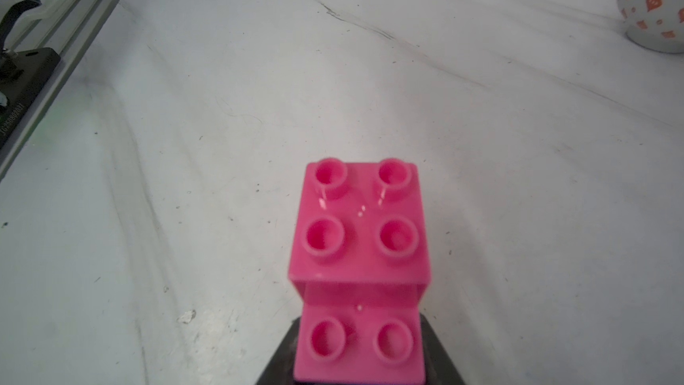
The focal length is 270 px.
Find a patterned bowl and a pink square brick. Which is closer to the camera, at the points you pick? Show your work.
Patterned bowl: pixel (673, 6), depth ≈ 19.5 cm
Pink square brick: pixel (359, 345), depth ≈ 6.1 cm
Depths: 6.1 < 19.5
Closer to the camera: pink square brick
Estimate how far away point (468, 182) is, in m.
0.164
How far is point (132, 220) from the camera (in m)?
0.157
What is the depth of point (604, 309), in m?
0.121
